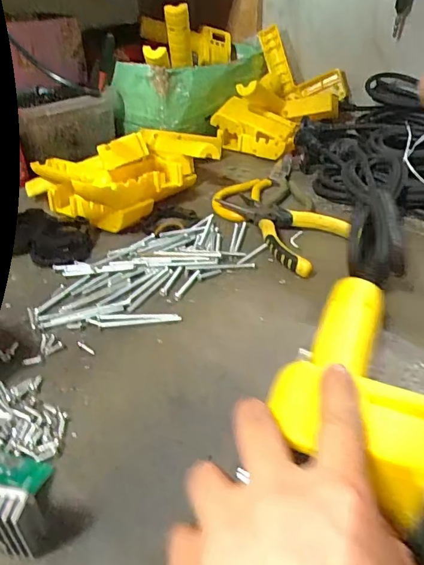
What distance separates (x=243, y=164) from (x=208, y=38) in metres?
0.26

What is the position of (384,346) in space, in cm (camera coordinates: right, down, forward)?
(12.0, 4.5, 31.4)

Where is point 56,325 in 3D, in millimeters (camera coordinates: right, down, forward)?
(-117, 33, 340)

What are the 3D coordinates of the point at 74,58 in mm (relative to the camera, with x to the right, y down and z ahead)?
(-202, -329, 664)

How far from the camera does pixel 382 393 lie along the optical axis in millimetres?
218

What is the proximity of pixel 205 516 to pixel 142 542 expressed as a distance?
0.06 meters

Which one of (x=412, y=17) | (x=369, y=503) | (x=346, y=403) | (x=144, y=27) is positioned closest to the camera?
(x=369, y=503)

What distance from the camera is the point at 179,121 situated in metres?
0.65

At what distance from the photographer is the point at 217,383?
0.951 feet

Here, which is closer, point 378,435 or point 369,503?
point 369,503

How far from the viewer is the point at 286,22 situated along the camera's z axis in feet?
2.30

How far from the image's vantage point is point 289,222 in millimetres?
457

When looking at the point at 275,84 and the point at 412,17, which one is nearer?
the point at 412,17

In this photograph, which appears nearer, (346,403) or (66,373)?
(346,403)

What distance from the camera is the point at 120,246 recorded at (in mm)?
443

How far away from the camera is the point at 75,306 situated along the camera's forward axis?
0.36 metres

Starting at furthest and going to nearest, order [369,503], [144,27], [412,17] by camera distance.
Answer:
[144,27] > [412,17] > [369,503]

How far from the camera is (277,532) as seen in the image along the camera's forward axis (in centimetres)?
14.1

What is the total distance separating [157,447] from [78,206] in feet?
0.99

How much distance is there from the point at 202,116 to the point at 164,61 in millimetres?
89

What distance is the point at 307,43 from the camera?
714mm

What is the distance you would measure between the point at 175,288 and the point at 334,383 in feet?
0.64

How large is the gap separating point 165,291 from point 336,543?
26.1 cm
